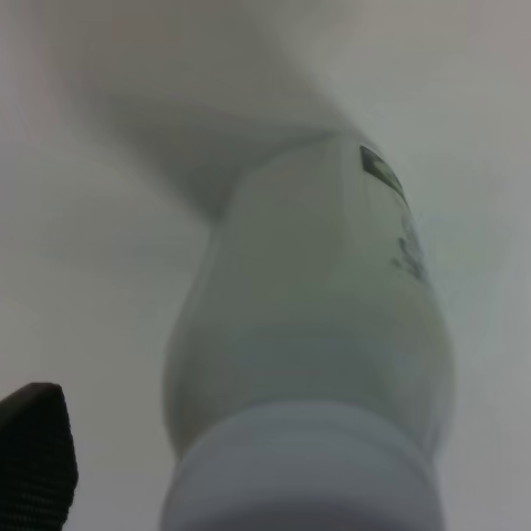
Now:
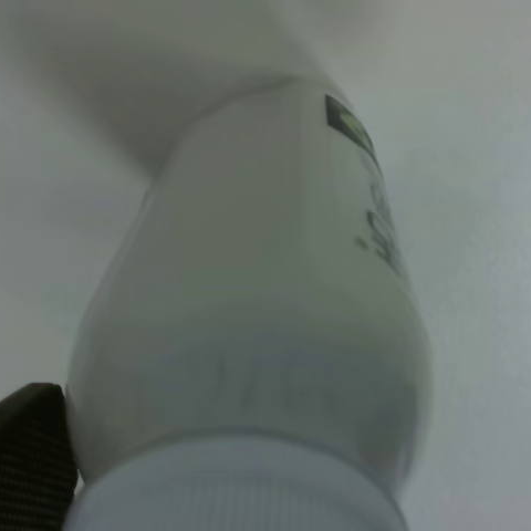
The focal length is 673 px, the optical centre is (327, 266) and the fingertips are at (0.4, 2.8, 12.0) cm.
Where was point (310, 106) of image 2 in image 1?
[345, 155]
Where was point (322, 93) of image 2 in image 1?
[357, 145]
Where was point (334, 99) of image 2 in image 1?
[367, 148]
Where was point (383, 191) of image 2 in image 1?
[412, 223]
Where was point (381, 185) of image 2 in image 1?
[410, 218]
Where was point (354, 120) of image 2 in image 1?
[385, 165]
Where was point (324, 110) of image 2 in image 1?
[360, 159]
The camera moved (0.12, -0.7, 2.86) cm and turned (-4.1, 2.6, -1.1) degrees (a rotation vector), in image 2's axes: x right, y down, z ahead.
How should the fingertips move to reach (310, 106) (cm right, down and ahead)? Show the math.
Same point in image 1: (345, 155)
Lens distortion: small
With the camera's turn undone = (345, 155) rotated by (4.1, -2.6, 1.1) degrees = (317, 105)
Shift in x = 317 − 310 = 7 px, too small to triangulate
Depth ≈ 16.2 cm
Right of the camera = (x − centre x) × depth / focal length = (310 − 327) × 16.2 / 673 = -0.4 cm
Down from the camera = (y − centre y) × depth / focal length = (106 − 266) × 16.2 / 673 = -3.9 cm
Offset = (right, down, depth) − fingertips = (-0.4, -3.9, 16.2) − (0.4, 2.8, 12.0) = (-0.8, -6.7, 4.2) cm
If I closed now, would that point be between the fingertips? no
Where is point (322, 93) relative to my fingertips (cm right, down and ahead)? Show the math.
Same point in image 1: (357, 145)
Lens distortion: small
With the camera's turn undone = (357, 145) rotated by (4.1, -2.6, 1.1) degrees = (329, 95)
Shift in x = 329 − 322 = 7 px, too small to triangulate
Depth ≈ 17.5 cm
Right of the camera = (x − centre x) × depth / focal length = (322 − 327) × 17.5 / 673 = -0.1 cm
Down from the camera = (y − centre y) × depth / focal length = (93 − 266) × 17.5 / 673 = -4.5 cm
Offset = (right, down, depth) − fingertips = (-0.1, -4.5, 17.5) − (0.4, 2.8, 12.0) = (-0.5, -7.3, 5.5) cm
If I closed now, would that point be between the fingertips? no
